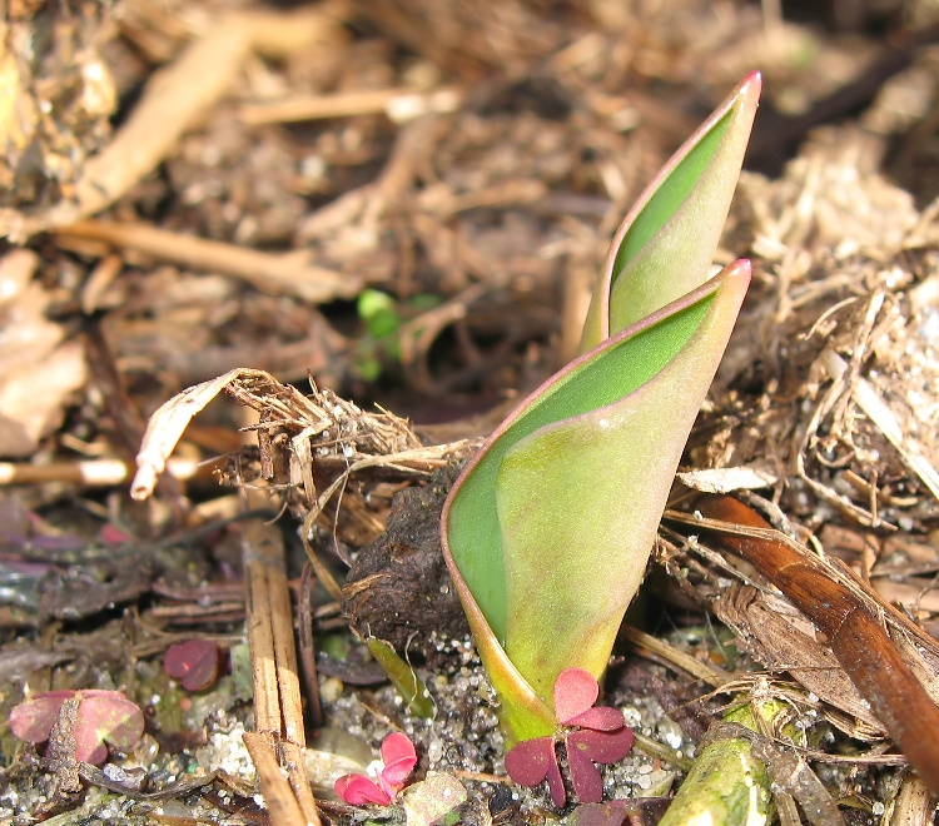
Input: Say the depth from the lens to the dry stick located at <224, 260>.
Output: 22.0cm
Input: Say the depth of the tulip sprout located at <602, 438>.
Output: 12.4cm
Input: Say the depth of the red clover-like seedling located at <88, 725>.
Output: 15.0cm
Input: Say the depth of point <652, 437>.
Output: 12.4cm
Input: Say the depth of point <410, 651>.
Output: 15.5cm
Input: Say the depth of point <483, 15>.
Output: 27.0cm
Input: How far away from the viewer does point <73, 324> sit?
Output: 20.4cm
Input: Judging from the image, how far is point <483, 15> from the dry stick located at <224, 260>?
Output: 8.4cm
